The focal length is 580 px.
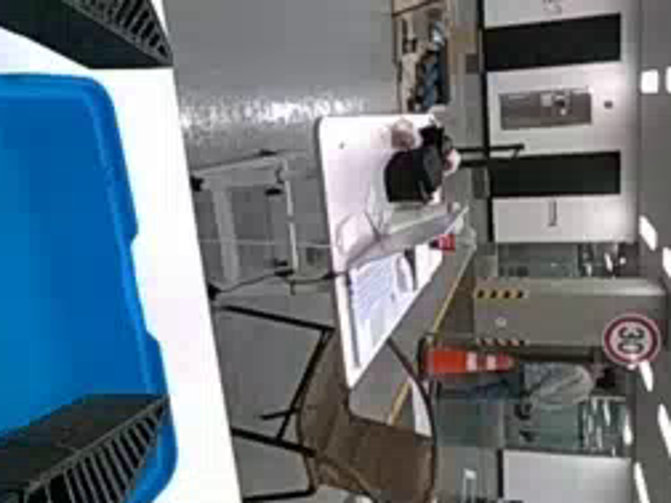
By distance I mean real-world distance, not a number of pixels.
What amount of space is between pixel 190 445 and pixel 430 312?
5398 mm

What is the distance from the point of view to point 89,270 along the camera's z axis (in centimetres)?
45.0

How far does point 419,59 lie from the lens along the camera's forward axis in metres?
5.13

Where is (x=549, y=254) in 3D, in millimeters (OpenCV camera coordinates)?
(3660, 47, 9559)

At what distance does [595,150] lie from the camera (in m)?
8.71

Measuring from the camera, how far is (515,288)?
821.4 centimetres

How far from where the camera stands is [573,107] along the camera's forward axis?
8.60m

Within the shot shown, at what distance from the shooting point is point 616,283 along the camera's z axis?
25.921 ft

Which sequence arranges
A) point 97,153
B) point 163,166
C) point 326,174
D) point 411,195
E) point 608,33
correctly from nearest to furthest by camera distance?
point 97,153 < point 163,166 < point 326,174 < point 411,195 < point 608,33

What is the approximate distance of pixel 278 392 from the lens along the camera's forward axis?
2570 millimetres

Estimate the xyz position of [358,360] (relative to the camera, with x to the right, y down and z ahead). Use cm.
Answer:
(5.5, 25.0, 133.4)

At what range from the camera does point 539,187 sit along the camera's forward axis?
30.347ft

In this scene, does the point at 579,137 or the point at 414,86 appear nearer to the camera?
the point at 414,86

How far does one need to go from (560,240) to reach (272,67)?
7.89 meters

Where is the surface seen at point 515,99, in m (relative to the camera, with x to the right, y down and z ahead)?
(2.859, -2.412, 8.864)

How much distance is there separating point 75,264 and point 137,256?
0.382ft

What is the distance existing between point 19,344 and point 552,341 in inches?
328.49

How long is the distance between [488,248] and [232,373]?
8273 mm

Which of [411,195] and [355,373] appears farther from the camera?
[411,195]

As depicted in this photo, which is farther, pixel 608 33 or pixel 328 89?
pixel 608 33

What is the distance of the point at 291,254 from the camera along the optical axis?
2534mm

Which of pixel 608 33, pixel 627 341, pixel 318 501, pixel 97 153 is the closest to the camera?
pixel 97 153

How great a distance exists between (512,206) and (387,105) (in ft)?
18.91
